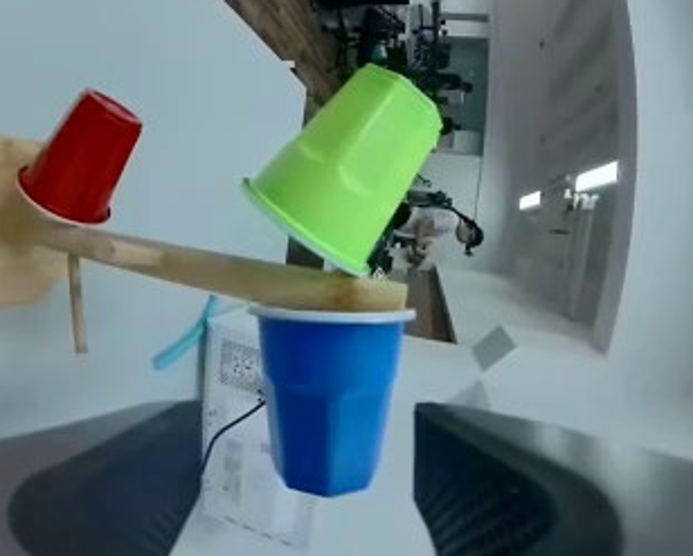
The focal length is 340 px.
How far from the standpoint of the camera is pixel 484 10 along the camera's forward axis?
4.45m

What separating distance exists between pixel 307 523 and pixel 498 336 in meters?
1.53

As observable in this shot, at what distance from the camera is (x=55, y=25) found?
194 mm

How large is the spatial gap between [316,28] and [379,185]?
3.26m

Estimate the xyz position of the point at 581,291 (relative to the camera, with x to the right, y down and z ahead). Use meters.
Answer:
(2.434, 0.192, 3.252)

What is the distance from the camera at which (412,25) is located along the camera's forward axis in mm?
3264

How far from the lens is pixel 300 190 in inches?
4.77

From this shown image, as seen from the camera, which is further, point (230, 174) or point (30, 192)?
point (230, 174)

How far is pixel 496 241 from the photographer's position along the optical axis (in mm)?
5064

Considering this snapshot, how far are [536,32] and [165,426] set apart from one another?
6691mm

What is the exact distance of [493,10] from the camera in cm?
443.4

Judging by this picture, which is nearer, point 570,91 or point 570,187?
point 570,187

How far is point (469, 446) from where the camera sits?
8.1 cm

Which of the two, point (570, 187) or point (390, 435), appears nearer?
point (390, 435)

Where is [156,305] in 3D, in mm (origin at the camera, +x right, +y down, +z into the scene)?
(-275, 46, 448)

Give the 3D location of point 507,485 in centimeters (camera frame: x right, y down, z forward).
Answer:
(3.6, 4.6, 6.8)

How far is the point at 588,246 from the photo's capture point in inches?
125.54

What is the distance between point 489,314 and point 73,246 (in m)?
3.52

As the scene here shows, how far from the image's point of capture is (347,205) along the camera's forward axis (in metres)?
0.13

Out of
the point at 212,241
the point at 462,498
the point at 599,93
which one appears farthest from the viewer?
the point at 599,93

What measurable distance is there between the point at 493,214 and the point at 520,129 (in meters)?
1.42

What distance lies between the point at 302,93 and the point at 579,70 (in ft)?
17.78

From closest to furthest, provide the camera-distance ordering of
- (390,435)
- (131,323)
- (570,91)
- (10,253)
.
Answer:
(10,253) → (131,323) → (390,435) → (570,91)
